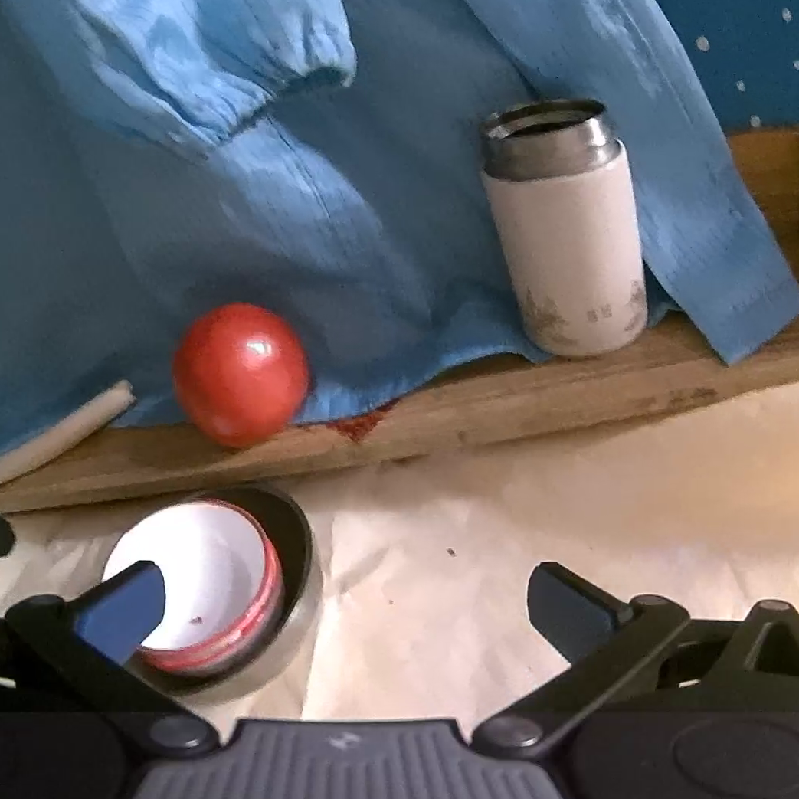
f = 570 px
An arrow drawn on the photo from the red tomato at pixel x=240, y=373 to the white steel-topped flask at pixel x=565, y=234 points which way horizontally, left or right?
Right
To find the red tomato at pixel x=240, y=373 in the image after spotting the white steel-topped flask at pixel x=565, y=234, should I look left or right?
Left
